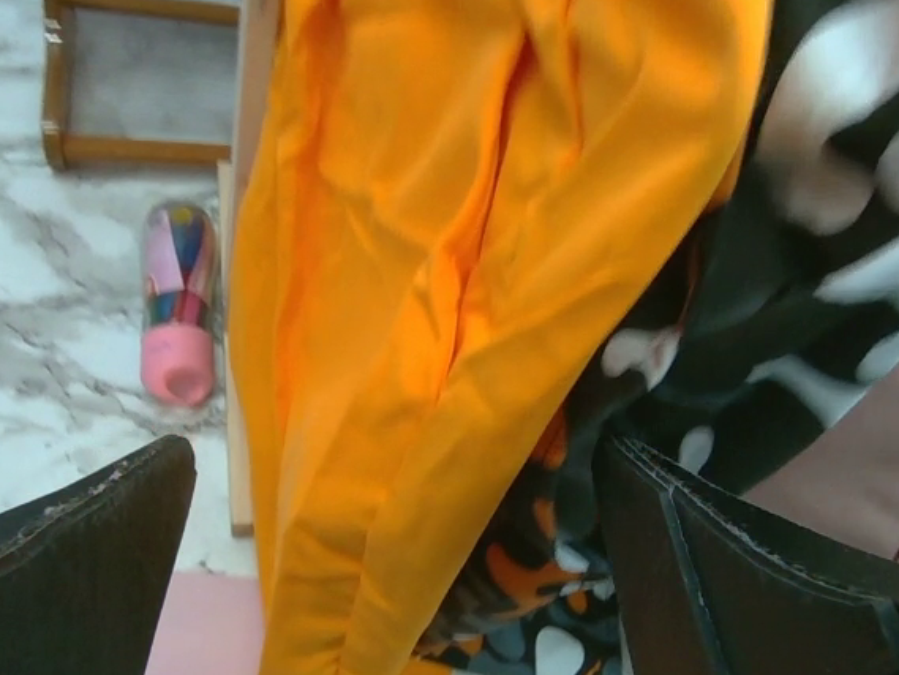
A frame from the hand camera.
[request] I need the width of the bottle. [m] Just the number.
[reply] 0.039
[request] Calculate the distance from the hanging orange garment at (433, 293) to the bottle at (179, 302). [m] Just the number.
[reply] 0.306
[request] Which is nearest the camera out of the hanging orange garment and the bottle?
[reply] hanging orange garment
